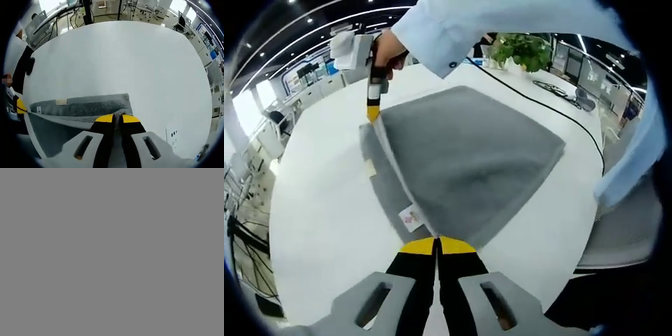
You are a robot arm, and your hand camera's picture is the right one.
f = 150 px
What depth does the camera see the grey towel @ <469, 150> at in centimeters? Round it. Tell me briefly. 24 centimeters, roughly.
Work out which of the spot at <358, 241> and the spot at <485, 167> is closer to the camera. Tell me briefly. The spot at <358, 241> is in front.
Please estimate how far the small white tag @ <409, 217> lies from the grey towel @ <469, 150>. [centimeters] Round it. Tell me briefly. Roughly 14 centimeters.
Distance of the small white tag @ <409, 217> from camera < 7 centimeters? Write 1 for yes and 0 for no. 0
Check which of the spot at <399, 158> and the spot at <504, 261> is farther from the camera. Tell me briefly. It would be the spot at <399, 158>.
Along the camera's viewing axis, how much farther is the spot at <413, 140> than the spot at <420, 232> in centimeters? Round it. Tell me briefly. Close to 11 centimeters.
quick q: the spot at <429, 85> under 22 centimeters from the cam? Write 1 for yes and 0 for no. 0
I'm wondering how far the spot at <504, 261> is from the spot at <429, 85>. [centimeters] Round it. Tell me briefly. ~56 centimeters
